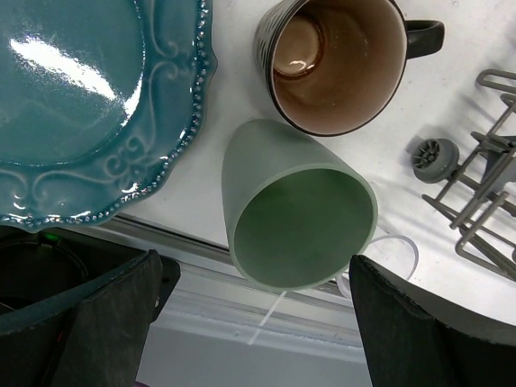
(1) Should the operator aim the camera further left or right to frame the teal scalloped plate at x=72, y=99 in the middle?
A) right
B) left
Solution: B
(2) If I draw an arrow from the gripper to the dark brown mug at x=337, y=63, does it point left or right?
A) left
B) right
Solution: B
